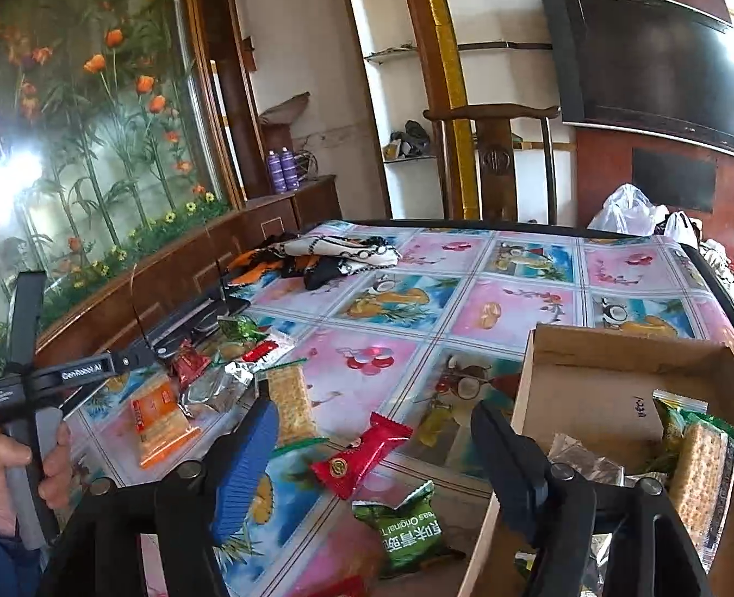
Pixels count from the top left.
Estimate the real-world distance between the red candy located at (359, 453) and the cardboard box located at (618, 363). I'd say 23.0 cm.
Which one is more in the foreground, the red candy located at (359, 453) or pixel (253, 213)? It's the red candy located at (359, 453).
Looking at this photo, what's the depth of pixel (327, 557)? 15.7 cm.
I want to know how far pixel (198, 276) is from the camera. Estimated at 124.9 cm.
Tell me how far it is between pixel (198, 276) and pixel (327, 557). Roughly 130.4 cm in a straight line.
For this image, determine the depth of the cardboard box located at (618, 363). The cardboard box located at (618, 363) sits about 22.6 cm away.
Need depth of pixel (566, 168) from the camera. The camera is 126.5 cm from pixel (566, 168).
